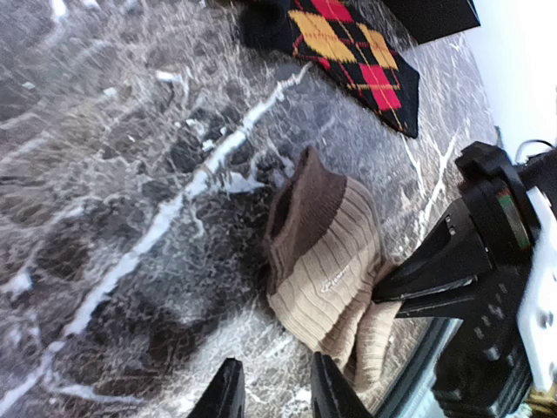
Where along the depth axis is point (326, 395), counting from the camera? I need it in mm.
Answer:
66mm
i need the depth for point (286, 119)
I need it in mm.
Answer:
144mm
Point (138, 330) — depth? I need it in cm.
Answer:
10cm
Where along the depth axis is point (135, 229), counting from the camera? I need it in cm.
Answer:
10cm
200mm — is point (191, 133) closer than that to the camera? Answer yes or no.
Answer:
yes
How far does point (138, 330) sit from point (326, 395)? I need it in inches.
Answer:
3in
